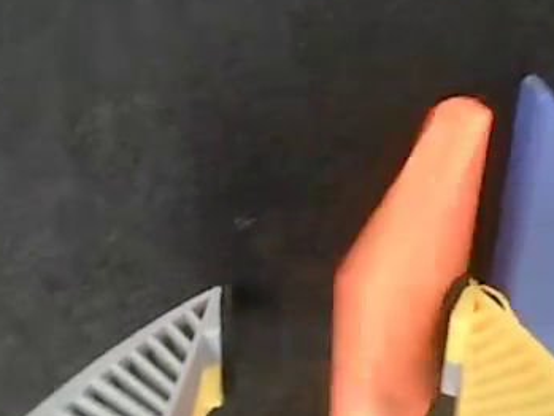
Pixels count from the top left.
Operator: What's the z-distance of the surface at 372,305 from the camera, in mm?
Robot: 109 mm
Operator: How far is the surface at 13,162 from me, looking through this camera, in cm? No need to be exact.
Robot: 10 cm
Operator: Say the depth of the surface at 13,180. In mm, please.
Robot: 105 mm
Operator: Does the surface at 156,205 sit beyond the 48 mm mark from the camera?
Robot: yes
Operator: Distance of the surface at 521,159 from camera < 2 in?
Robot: no
